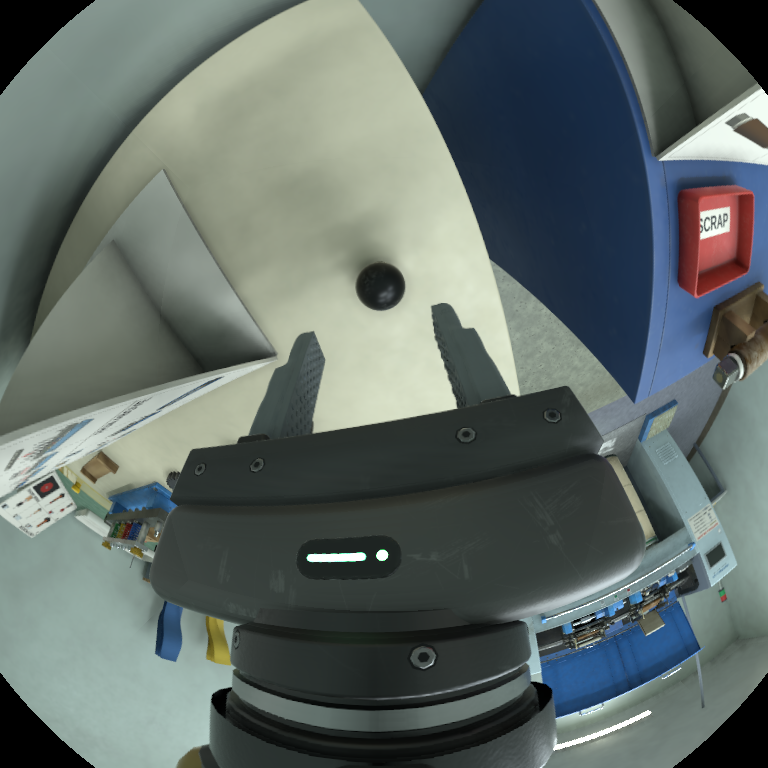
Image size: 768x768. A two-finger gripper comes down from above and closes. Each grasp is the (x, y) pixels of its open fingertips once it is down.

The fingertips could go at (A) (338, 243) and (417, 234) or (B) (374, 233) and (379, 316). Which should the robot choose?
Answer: B

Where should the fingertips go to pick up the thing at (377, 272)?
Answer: [[341, 279], [417, 276]]

